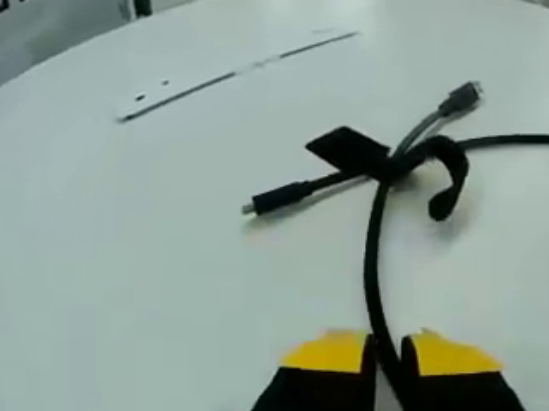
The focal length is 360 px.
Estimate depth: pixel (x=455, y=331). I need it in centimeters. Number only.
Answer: 12.5
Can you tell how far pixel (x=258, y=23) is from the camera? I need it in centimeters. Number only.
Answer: 52.6
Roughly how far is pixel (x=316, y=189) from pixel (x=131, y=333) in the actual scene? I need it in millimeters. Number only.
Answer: 125
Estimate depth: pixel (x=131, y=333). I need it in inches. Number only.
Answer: 6.2
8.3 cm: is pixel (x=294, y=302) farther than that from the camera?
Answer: Yes.
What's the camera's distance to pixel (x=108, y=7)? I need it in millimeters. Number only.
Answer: 861
